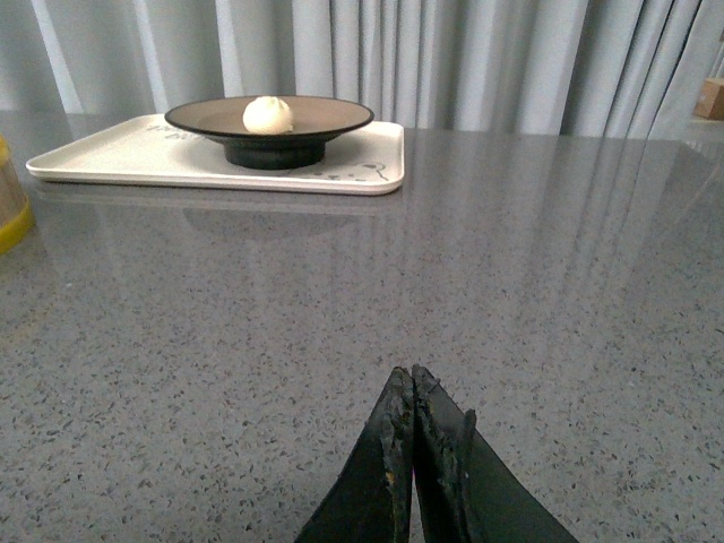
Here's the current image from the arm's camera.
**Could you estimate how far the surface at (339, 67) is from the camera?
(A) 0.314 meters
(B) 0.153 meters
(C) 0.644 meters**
(C) 0.644 meters

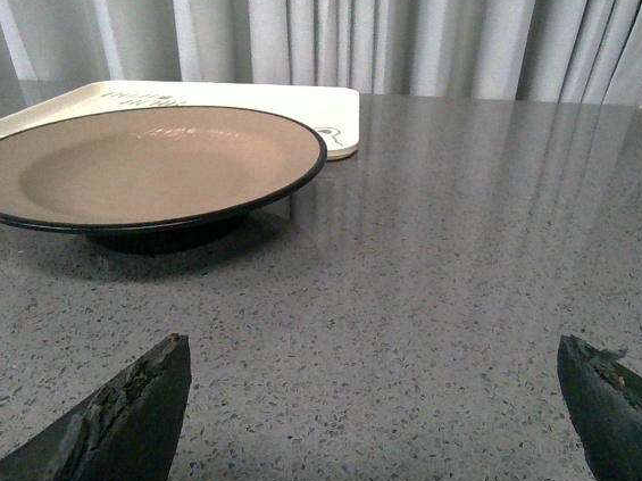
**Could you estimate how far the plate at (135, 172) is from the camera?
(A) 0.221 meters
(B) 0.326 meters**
(B) 0.326 meters

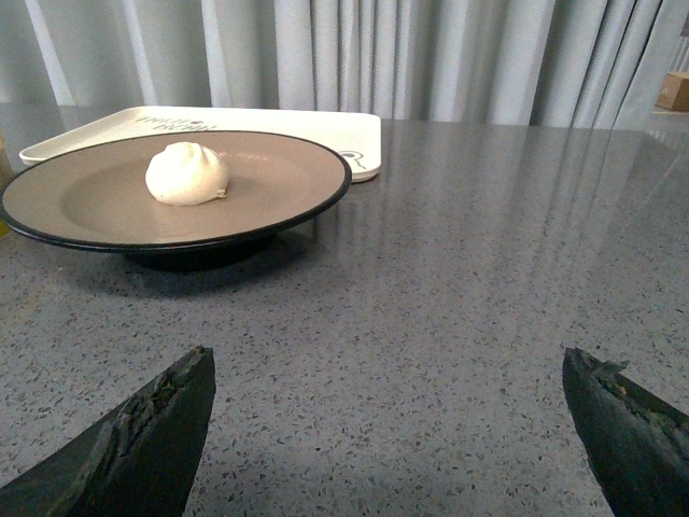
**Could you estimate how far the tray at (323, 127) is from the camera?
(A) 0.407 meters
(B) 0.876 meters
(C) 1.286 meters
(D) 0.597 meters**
(D) 0.597 meters

